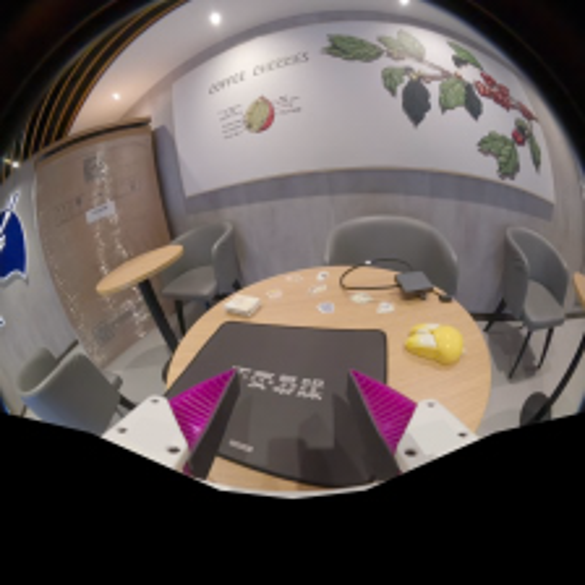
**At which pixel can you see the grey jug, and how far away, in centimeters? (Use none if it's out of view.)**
none

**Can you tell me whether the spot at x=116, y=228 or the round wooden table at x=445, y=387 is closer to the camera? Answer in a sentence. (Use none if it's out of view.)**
It's the round wooden table at x=445, y=387.

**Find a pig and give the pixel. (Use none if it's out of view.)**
none

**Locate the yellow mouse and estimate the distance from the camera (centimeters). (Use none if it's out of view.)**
x=440, y=340, 27 cm

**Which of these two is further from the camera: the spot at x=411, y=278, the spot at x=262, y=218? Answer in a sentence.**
The spot at x=262, y=218 is deeper.

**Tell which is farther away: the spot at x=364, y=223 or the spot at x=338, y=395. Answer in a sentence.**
The spot at x=364, y=223 is deeper.

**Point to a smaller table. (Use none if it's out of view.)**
x=137, y=267

